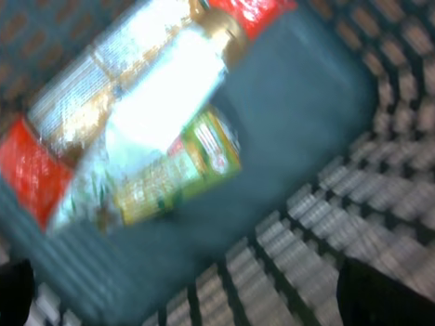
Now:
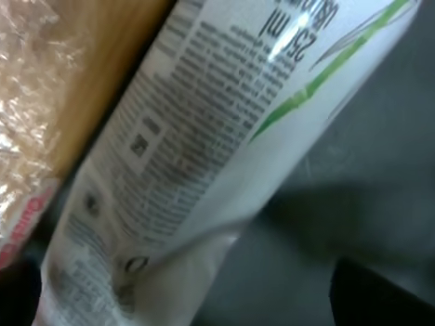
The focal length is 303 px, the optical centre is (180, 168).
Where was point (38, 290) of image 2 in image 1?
on the gripper
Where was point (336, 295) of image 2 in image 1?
on the gripper
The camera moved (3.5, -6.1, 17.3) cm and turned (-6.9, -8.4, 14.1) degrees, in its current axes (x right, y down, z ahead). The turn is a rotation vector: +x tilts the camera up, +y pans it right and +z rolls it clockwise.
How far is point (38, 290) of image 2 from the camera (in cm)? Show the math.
Match in image 1: it moves with the camera, so can't triangulate
Estimated depth ~ 9.6 cm
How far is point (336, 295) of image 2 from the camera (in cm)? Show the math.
Match in image 1: it moves with the camera, so can't triangulate
Estimated depth ~ 8.5 cm
